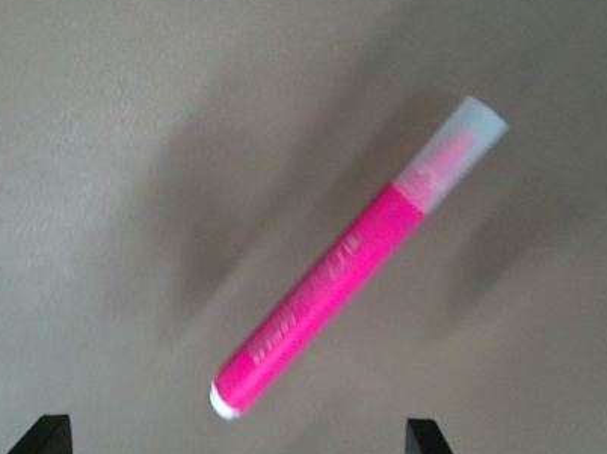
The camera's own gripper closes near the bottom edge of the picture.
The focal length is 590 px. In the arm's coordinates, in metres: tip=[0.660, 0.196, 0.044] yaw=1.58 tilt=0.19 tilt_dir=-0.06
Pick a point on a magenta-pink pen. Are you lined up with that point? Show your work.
Magenta-pink pen: at (468, 134)
Going straight down, the gripper lands at: (251, 366)
Offset right in the image ≈ 0.068 m
Offset up in the image ≈ 0.077 m
Image right, in the arm's axes = (cos(yaw), sin(yaw)) = (cos(1.58), sin(1.58)) = (-0.009, 1.000)
Image up, in the arm's axes = (-sin(yaw), cos(yaw)) = (-1.000, -0.009)
Move = offset right · image right + offset up · image up = 0.068 · (-0.009, 1.000) + 0.077 · (-1.000, -0.009) = (-0.078, 0.067) m
Target = tip + move = (0.660, 0.196) + (-0.078, 0.067) = (0.582, 0.263) m
Length of the move = √((-0.078)² + 0.067²) = 0.103 m
Lined up (within 0.02 m)? 0.103 ≥ 0.02, so no
